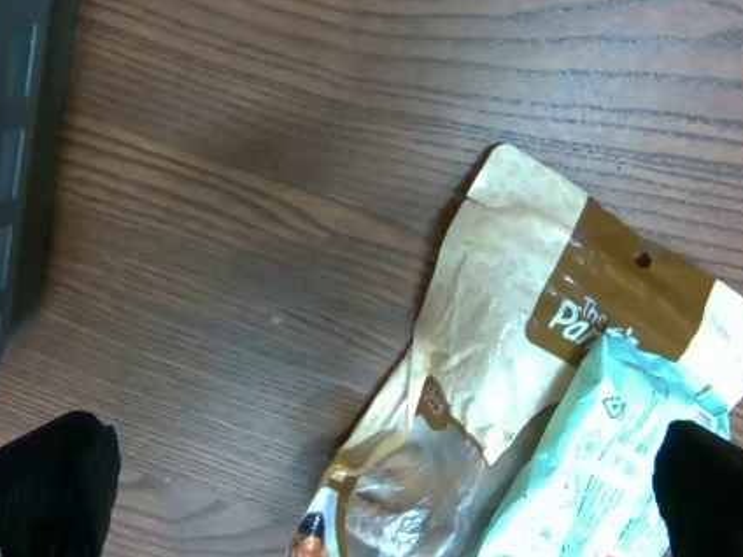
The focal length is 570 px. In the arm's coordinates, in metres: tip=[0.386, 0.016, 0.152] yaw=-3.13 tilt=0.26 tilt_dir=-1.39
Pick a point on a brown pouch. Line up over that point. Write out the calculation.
Brown pouch: at (549, 275)
Going straight down, the gripper lands at: (392, 251)
Offset right in the image ≈ 0.061 m
Offset up in the image ≈ -0.003 m
Image right, in the arm's axes = (cos(yaw), sin(yaw)) = (cos(-3.13), sin(-3.13)) = (-1.000, -0.012)
Image up, in the arm's axes = (-sin(yaw), cos(yaw)) = (0.012, -1.000)
Move = offset right × image right + offset up × image up = 0.061 × (-1.000, -0.012) + (-0.003) × (0.012, -1.000) = (-0.061, 0.002) m
Target = tip + move = (0.386, 0.016) + (-0.061, 0.002) = (0.325, 0.018) m
Length of the move = √((-0.061)² + 0.002²) = 0.061 m
Lined up to begin with (within 0.02 m)? 0.061 ≥ 0.02, so no
